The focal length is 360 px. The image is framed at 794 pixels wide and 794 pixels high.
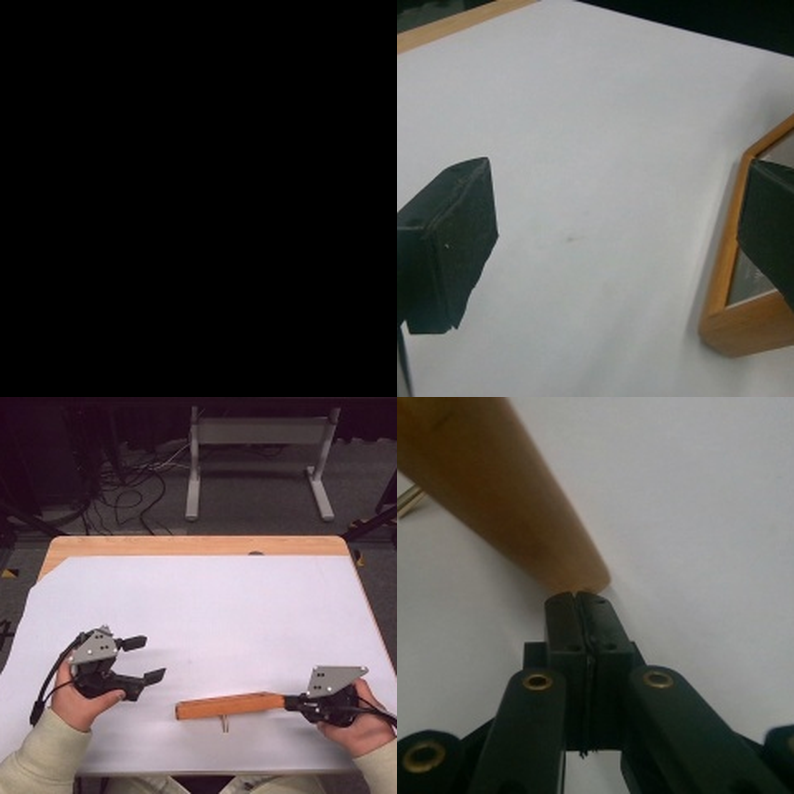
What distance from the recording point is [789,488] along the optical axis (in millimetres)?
204

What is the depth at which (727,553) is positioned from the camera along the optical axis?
177mm

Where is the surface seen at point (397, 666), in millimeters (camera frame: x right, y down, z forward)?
(-74, 26, 125)

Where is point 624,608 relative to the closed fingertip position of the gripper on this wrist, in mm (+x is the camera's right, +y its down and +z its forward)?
(19, -3, 42)

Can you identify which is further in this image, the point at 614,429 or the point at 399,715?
the point at 614,429

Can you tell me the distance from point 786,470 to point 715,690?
0.14 m

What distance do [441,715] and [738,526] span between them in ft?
0.52

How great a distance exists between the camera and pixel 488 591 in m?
0.15

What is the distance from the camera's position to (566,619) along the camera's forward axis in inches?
3.54

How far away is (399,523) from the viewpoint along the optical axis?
0.15m

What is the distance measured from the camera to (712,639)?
15.5 cm

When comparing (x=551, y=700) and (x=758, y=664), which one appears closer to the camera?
(x=551, y=700)

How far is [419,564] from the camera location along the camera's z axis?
14.6 cm

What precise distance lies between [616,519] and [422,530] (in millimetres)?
90

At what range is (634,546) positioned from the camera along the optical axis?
170mm

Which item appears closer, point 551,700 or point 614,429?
point 551,700

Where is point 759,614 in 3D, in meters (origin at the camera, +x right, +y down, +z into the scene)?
(0.069, 0.008, 0.164)

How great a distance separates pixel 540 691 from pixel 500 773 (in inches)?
0.79

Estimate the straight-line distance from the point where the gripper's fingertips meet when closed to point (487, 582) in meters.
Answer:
0.05

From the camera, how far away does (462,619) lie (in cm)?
13.8

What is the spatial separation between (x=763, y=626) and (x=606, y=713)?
107 mm

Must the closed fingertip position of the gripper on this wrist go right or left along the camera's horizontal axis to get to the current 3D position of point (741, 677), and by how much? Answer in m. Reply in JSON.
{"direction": "right", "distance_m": 0.064}

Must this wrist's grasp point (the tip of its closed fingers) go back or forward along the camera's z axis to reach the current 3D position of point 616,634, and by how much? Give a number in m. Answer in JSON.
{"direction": "back", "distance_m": 0.027}

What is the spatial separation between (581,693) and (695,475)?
0.16 meters

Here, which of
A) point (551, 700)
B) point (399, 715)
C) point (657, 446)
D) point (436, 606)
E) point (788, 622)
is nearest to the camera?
point (551, 700)

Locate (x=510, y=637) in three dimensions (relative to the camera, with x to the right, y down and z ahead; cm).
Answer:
(-3.4, 1.7, 13.9)

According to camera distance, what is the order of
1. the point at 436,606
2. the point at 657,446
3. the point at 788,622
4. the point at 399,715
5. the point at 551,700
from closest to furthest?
1. the point at 551,700
2. the point at 399,715
3. the point at 436,606
4. the point at 788,622
5. the point at 657,446
